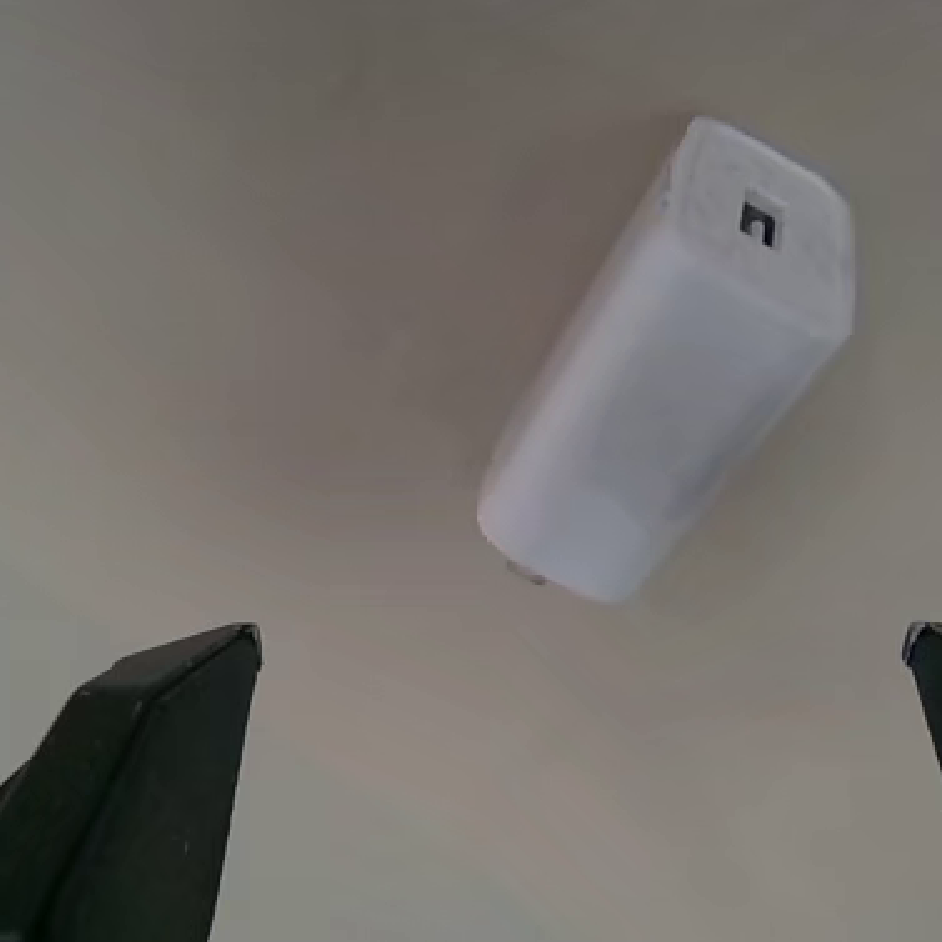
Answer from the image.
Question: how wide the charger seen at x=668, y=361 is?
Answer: ~0.027m

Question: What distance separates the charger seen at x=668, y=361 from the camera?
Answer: ~0.115m

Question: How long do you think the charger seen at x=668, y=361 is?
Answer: ~0.062m

